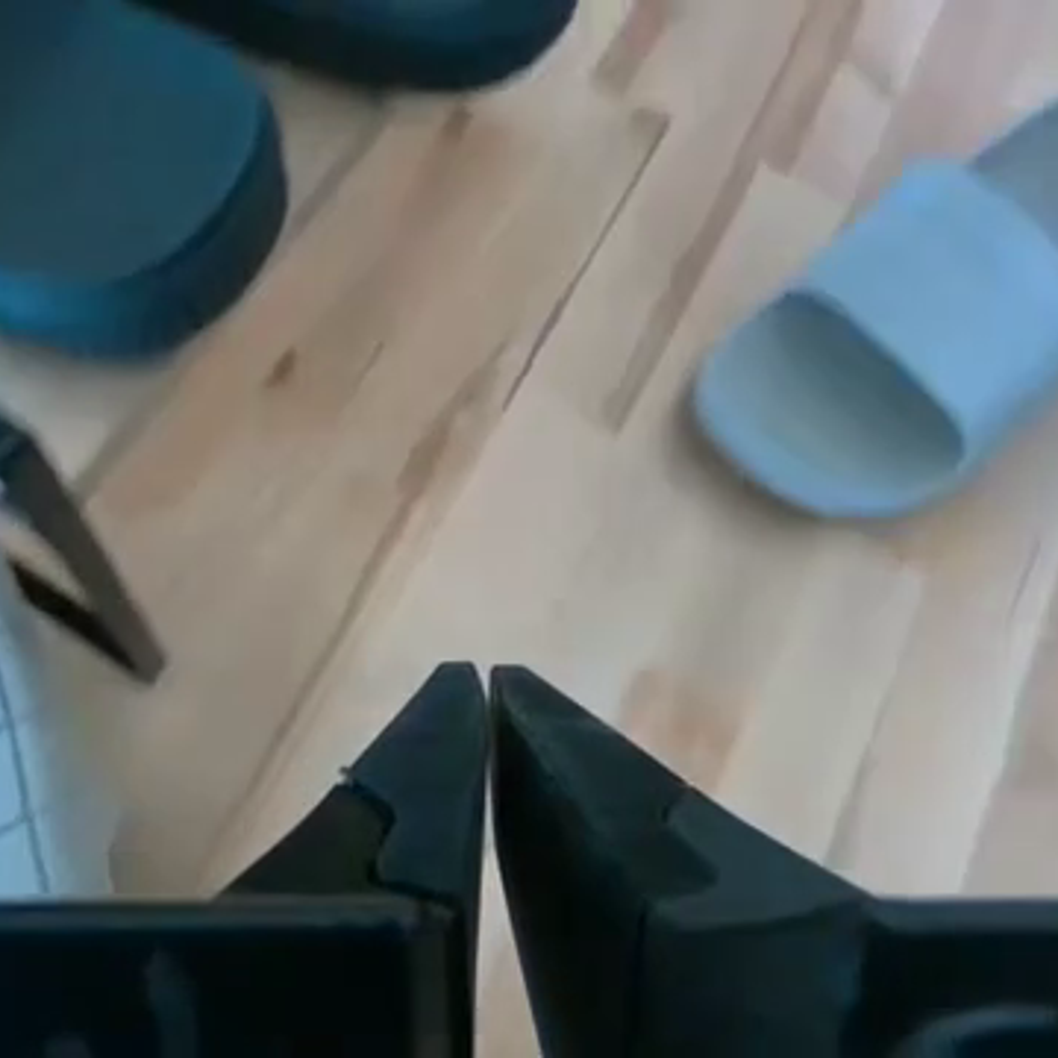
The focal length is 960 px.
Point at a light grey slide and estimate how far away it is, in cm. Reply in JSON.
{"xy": [950, 312], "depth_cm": 33.9}
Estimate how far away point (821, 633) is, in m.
0.35
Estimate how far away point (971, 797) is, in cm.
34.0
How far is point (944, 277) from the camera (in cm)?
34.2
